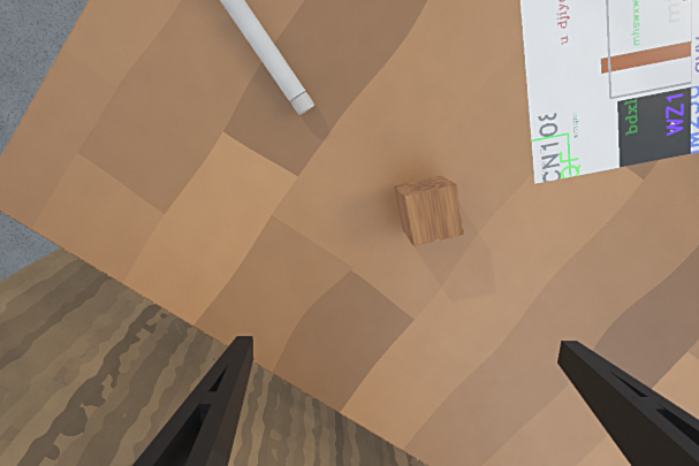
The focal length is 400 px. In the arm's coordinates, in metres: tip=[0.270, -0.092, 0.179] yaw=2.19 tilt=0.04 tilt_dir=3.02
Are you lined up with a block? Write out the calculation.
Block: pixel (430, 209)
Spot straight below the gripper: (358, 215)
Error right in the picture: about 0.034 m
Error up in the picture: about 0.011 m
Picture right, in the arm's axes = (cos(yaw), sin(yaw)) = (cos(2.19), sin(2.19)) = (-0.580, 0.814)
Picture up, in the arm's axes = (-sin(yaw), cos(yaw)) = (-0.814, -0.580)
Move = error right * picture right + error up * picture up = 0.034 * (-0.580, 0.814) + 0.011 * (-0.814, -0.580) = (-0.029, 0.021) m
Target = tip + move = (0.270, -0.092) + (-0.029, 0.021) = (0.241, -0.071) m
Length of the move = sqrt((-0.029)^2 + 0.021^2) = 0.036 m
Lined up (within 0.02 m)? 0.036 >= 0.02, so no
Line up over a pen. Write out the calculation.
Pen: pixel (256, 36)
Spot straight below the gripper: (358, 215)
Error right in the picture: about -0.059 m
Error up in the picture: about 0.098 m
Picture right, in the arm's axes = (cos(yaw), sin(yaw)) = (cos(2.19), sin(2.19)) = (-0.580, 0.814)
Picture up, in the arm's axes = (-sin(yaw), cos(yaw)) = (-0.814, -0.580)
Move = error right * picture right + error up * picture up = -0.059 * (-0.580, 0.814) + 0.098 * (-0.814, -0.580) = (-0.046, -0.105) m
Target = tip + move = (0.270, -0.092) + (-0.046, -0.105) = (0.224, -0.197) m
Length of the move = sqrt((-0.046)^2 + (-0.105)^2) = 0.115 m
Already lined up (within 0.02 m)? 0.115 >= 0.02, so no
